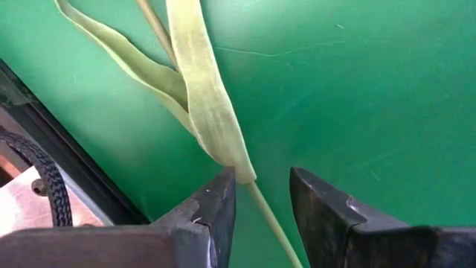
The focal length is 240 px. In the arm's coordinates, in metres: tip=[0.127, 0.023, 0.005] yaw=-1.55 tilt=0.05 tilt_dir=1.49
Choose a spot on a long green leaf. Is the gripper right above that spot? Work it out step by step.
Long green leaf: pixel (156, 75)
Where the gripper would land: (261, 160)
Offset right in the picture ≈ -0.049 m
Offset up in the picture ≈ 0.044 m
Picture right, in the arm's axes = (cos(yaw), sin(yaw)) = (cos(-1.55), sin(-1.55)) = (0.021, -1.000)
Picture up, in the arm's axes = (-sin(yaw), cos(yaw)) = (1.000, 0.021)
Move = offset right · picture right + offset up · picture up = -0.049 · (0.021, -1.000) + 0.044 · (1.000, 0.021) = (0.043, 0.050) m
Target = tip + move = (0.127, 0.023) + (0.043, 0.050) = (0.170, 0.073) m
Distance to move = √(0.043² + 0.050²) = 0.066 m
Lined up (within 0.02 m)? 0.066 ≥ 0.02, so no
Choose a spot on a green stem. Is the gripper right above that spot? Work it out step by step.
Green stem: pixel (251, 186)
Where the gripper would land: (261, 160)
Offset right in the picture ≈ -0.005 m
Offset up in the picture ≈ -0.015 m
Picture right, in the arm's axes = (cos(yaw), sin(yaw)) = (cos(-1.55), sin(-1.55)) = (0.021, -1.000)
Picture up, in the arm's axes = (-sin(yaw), cos(yaw)) = (1.000, 0.021)
Move = offset right · picture right + offset up · picture up = -0.005 · (0.021, -1.000) + (-0.015) · (1.000, 0.021) = (-0.015, 0.005) m
Target = tip + move = (0.127, 0.023) + (-0.015, 0.005) = (0.112, 0.028) m
Distance to move = √((-0.015)² + 0.005²) = 0.016 m
Lined up (within 0.02 m)? 0.016 < 0.02, so yes
